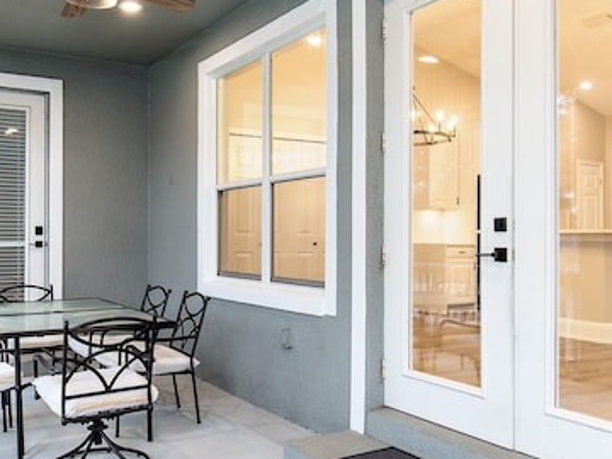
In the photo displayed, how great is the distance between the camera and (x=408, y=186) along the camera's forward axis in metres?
3.31

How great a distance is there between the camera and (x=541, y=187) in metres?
2.71

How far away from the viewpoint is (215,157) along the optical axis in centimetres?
504

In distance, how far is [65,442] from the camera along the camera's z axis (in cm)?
343

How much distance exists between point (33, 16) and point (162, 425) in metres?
3.10

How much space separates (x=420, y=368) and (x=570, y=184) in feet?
3.87

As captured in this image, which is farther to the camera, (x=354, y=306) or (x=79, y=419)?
(x=354, y=306)

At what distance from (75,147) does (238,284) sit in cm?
222

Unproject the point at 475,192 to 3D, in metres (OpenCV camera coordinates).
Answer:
(0.77, -0.17, 3.04)

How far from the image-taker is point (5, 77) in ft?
17.1

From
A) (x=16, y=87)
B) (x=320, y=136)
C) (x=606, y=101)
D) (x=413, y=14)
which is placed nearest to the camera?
(x=606, y=101)

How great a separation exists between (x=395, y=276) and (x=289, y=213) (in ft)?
3.68

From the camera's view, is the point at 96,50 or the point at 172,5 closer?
the point at 172,5

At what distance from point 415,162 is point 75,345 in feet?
7.80

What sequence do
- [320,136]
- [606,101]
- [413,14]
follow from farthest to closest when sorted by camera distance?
[320,136], [413,14], [606,101]

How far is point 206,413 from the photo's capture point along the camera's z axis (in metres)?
4.09

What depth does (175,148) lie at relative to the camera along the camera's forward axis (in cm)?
555

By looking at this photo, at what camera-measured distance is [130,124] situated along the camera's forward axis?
19.5 ft

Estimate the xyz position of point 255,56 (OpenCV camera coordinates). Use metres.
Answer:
(-0.37, -1.26, 4.53)

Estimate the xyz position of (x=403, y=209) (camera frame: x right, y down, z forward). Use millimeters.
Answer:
(492, -104, 3336)

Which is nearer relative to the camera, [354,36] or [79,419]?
[79,419]

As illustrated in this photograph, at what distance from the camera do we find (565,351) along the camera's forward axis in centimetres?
268

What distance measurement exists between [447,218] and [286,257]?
141cm
